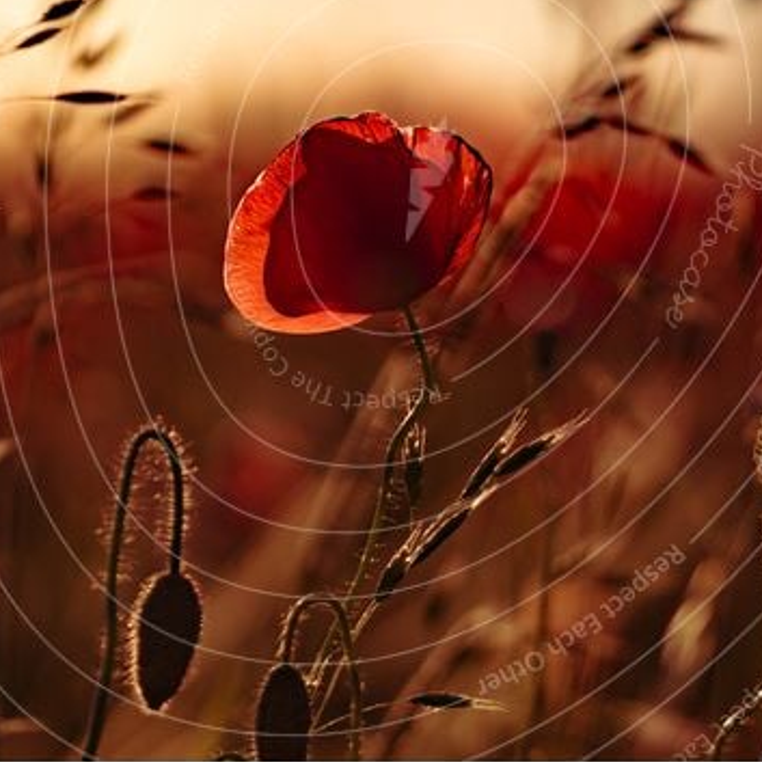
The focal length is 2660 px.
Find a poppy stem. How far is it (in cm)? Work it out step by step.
Position in the image: (115, 568)
Opposite edges: (85, 758), (162, 430)
Size in pixels = √((162 − 85)² + (758 − 430)²) = 337 px
Physical size ≈ 6.0 cm
Distance from the camera = focal length × physical size ÷ size in pixels = 2660 × 6.0 ÷ 337 = 47.4 cm
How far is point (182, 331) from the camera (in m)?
0.505
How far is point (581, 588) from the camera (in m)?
0.482
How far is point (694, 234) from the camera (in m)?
0.493
